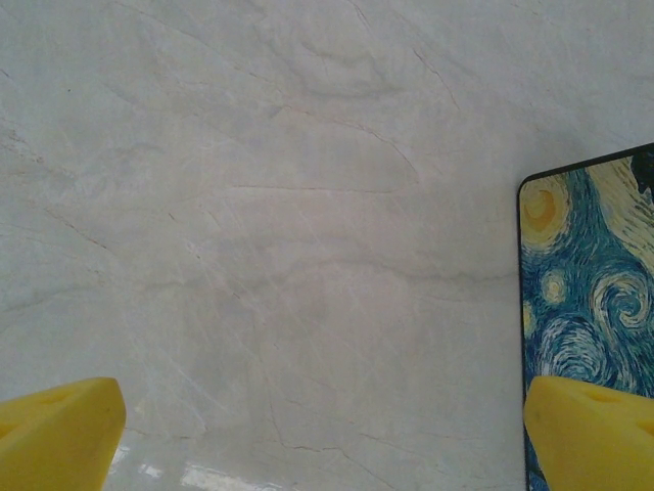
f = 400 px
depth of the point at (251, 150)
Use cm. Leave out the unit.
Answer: 24.4
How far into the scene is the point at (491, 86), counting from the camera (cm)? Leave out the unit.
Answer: 27.4
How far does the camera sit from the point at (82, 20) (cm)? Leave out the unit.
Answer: 22.8
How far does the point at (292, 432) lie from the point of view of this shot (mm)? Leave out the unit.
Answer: 246
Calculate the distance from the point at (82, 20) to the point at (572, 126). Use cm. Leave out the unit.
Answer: 32.6
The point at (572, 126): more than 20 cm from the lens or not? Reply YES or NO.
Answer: YES
